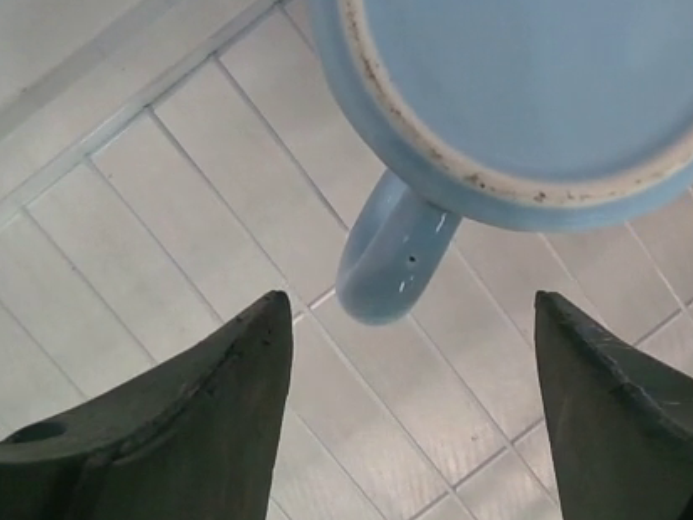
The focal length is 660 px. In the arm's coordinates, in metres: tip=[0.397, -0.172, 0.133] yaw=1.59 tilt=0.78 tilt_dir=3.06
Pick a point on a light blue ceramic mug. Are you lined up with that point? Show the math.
Light blue ceramic mug: at (551, 9)
Spot straight below the gripper: (409, 304)
Offset right in the image ≈ 0.027 m
Offset up in the image ≈ 0.063 m
Image right, in the arm's axes = (cos(yaw), sin(yaw)) = (cos(1.59), sin(1.59)) = (-0.019, 1.000)
Image up, in the arm's axes = (-sin(yaw), cos(yaw)) = (-1.000, -0.019)
Move = offset right * image right + offset up * image up = 0.027 * (-0.019, 1.000) + 0.063 * (-1.000, -0.019) = (-0.064, 0.026) m
New position = tip + move = (0.397, -0.172) + (-0.064, 0.026) = (0.333, -0.146) m
Length of the move = sqrt((-0.064)^2 + 0.026^2) = 0.069 m
Lined up (within 0.02 m)? 0.069 >= 0.02, so no
